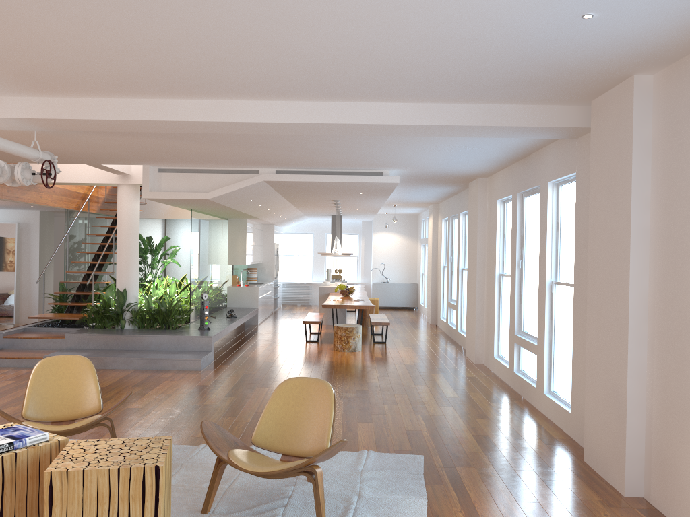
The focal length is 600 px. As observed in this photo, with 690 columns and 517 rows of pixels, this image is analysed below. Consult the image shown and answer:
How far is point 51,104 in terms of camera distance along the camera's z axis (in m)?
4.79

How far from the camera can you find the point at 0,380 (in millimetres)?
7118

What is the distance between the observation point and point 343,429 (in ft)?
17.6

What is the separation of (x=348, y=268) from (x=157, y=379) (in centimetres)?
1099

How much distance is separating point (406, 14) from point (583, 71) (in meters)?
1.51

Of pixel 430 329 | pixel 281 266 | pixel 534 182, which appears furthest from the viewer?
pixel 281 266

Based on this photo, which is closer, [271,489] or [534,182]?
[271,489]

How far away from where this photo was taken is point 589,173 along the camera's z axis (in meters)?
4.63

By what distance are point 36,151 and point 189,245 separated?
26.9ft

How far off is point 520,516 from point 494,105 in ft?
9.91

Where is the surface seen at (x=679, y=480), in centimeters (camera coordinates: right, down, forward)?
(198, 132, 354)

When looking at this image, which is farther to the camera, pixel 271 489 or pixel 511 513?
pixel 271 489

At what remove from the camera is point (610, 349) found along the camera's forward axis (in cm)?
422

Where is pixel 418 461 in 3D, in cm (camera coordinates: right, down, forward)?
(56, 155, 457)

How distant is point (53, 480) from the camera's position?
2869 mm

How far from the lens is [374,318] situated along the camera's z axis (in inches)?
434

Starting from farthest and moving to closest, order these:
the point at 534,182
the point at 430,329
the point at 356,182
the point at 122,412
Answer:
the point at 430,329, the point at 356,182, the point at 534,182, the point at 122,412

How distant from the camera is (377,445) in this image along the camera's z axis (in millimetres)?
4945

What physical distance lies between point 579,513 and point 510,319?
3735 mm

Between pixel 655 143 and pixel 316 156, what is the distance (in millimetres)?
3900

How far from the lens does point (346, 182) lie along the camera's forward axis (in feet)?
26.0

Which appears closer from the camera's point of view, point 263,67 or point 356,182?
point 263,67

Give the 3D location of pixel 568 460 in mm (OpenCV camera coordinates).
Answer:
(1739, 1576, 4652)
